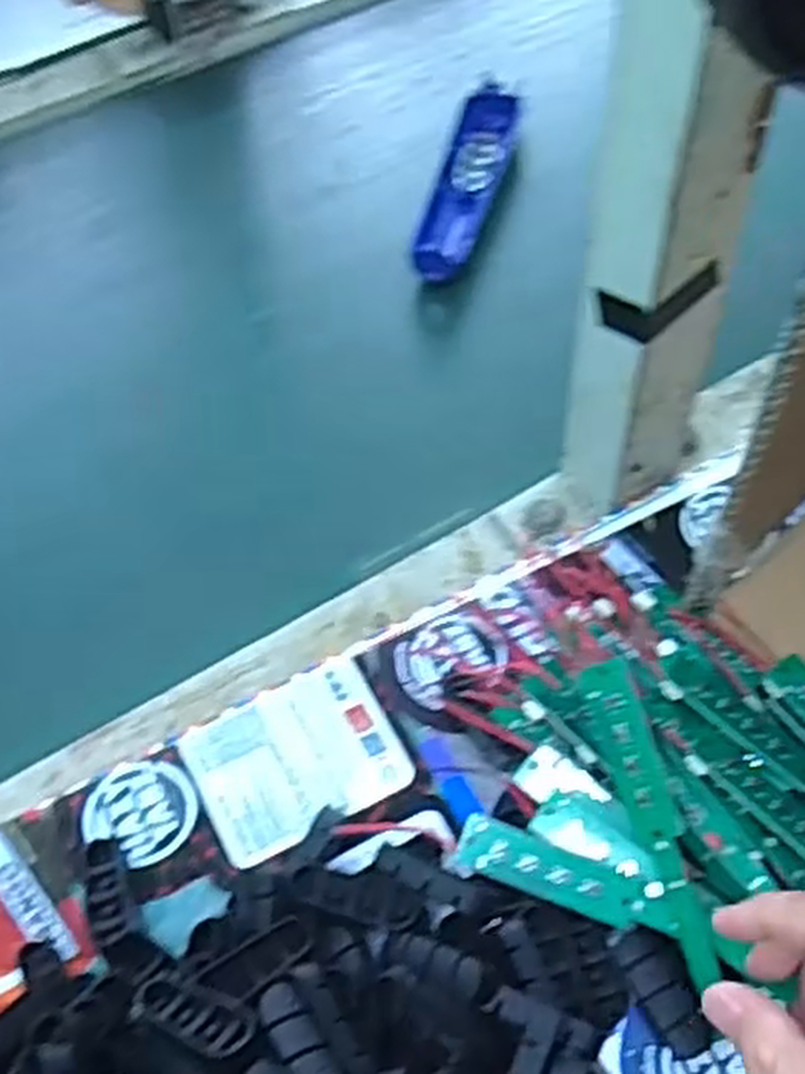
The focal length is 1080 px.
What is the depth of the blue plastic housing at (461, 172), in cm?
63.6
